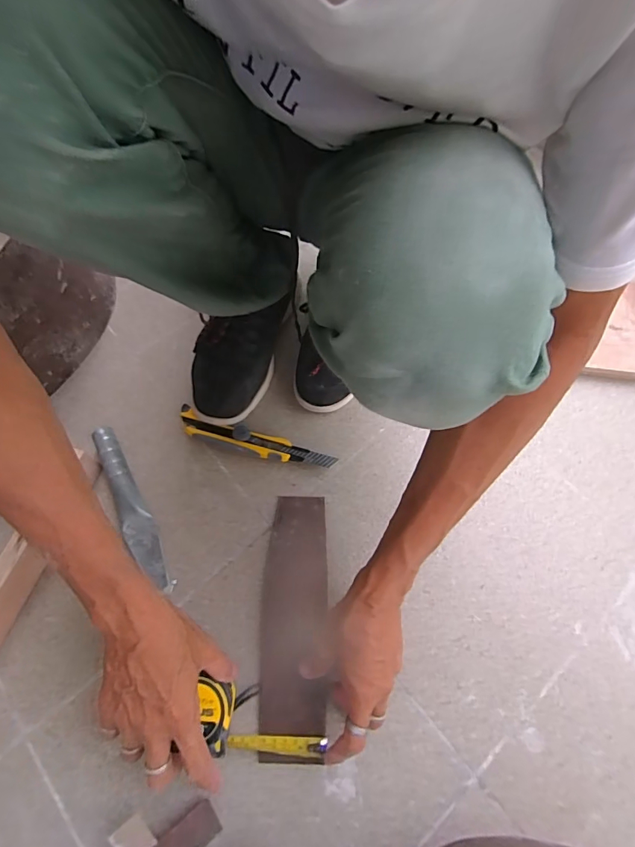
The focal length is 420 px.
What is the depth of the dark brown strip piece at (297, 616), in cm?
44.3
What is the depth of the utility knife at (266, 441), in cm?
51.3
